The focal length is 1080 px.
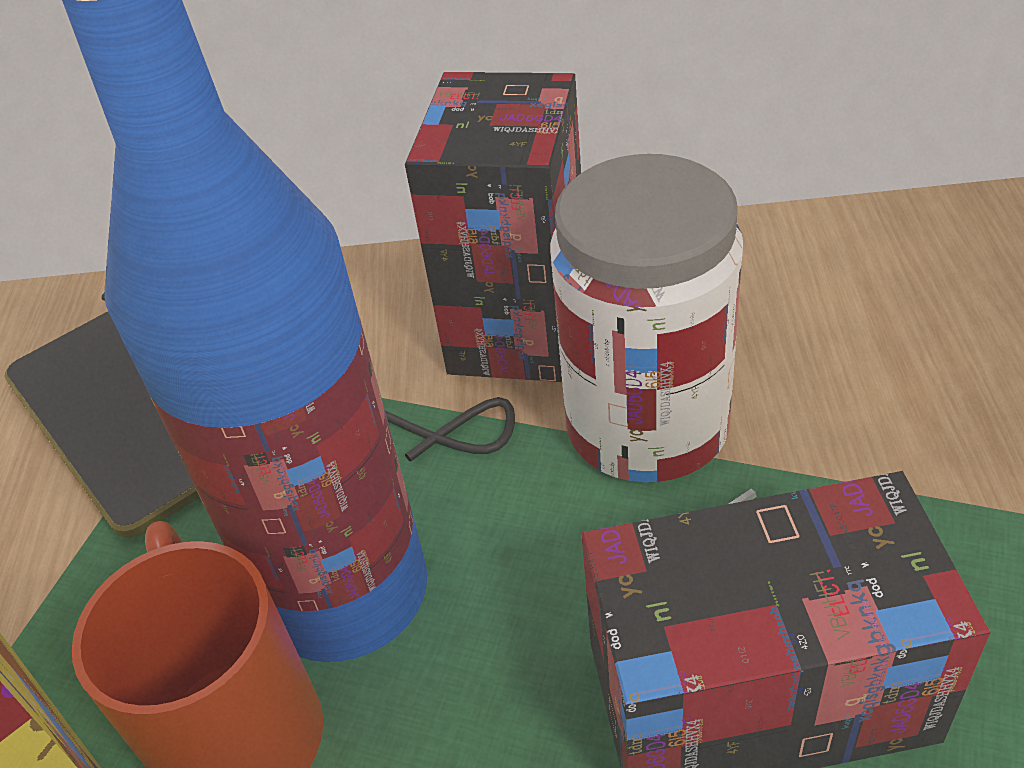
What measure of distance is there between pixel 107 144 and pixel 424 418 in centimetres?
172.2

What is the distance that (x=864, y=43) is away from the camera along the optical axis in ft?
6.65

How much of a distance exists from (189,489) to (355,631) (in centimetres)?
12.9

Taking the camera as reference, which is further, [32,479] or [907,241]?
[907,241]

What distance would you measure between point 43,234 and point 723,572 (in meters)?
1.76

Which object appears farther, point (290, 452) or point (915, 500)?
point (915, 500)

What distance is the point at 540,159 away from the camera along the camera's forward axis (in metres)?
0.46

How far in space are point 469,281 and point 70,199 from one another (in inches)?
64.07

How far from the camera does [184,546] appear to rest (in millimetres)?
396

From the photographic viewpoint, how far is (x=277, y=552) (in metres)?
0.40

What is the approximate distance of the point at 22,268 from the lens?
5.895ft

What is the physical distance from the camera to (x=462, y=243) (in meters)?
0.50

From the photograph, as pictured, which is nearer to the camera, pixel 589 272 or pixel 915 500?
pixel 915 500

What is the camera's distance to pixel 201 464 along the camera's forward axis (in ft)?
1.21

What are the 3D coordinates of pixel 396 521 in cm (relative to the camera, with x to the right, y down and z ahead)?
(-4.6, 5.4, 42.6)

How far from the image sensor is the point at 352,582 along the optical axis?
1.380 ft

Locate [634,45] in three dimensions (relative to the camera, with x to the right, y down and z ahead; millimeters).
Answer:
(239, -659, 2103)
